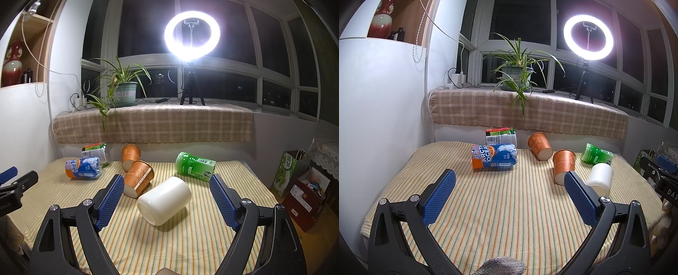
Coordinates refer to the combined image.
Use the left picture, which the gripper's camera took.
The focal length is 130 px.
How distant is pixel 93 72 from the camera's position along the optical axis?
2.916ft

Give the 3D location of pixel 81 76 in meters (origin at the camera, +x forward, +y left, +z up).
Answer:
(0.690, 0.604, 0.455)

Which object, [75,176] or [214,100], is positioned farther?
[214,100]

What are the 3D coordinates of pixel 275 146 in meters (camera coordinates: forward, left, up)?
(0.496, -0.553, -0.032)

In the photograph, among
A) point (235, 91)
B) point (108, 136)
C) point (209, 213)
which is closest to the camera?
point (209, 213)

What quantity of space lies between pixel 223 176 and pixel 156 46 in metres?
1.22

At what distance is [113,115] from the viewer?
462mm

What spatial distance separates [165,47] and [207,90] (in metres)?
0.59

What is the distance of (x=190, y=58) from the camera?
0.48 meters

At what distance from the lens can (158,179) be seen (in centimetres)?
37.8

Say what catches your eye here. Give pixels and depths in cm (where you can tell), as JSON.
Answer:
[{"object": "white cup", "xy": [165, 201], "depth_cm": 21.7}, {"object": "bag", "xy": [305, 182]}, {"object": "striped tablecloth", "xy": [170, 243], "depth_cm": 18.4}, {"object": "green bottle", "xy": [195, 167], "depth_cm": 36.1}]

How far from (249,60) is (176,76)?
2.806 ft

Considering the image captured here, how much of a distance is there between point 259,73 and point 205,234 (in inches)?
60.73

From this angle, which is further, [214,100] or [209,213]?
[214,100]

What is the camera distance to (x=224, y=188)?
8.9 centimetres

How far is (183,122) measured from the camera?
0.46 meters

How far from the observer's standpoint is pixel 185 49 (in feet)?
1.54

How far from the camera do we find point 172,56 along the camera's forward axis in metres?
1.02
